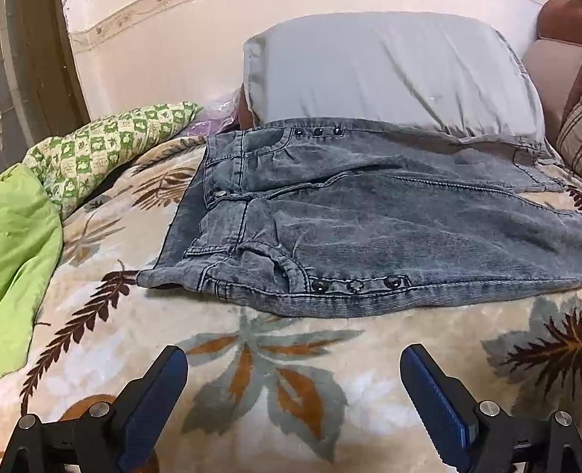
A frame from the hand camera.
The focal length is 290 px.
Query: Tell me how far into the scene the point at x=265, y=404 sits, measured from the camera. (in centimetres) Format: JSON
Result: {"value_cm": 14.9}
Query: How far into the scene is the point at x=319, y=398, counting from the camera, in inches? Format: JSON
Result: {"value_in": 5.9}
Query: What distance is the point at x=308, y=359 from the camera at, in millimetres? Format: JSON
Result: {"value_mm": 175}
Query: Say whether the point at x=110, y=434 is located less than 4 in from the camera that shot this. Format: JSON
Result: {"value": true}
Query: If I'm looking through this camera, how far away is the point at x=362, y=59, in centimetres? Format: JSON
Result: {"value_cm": 48.4}
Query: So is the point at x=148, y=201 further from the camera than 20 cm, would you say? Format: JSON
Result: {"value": true}
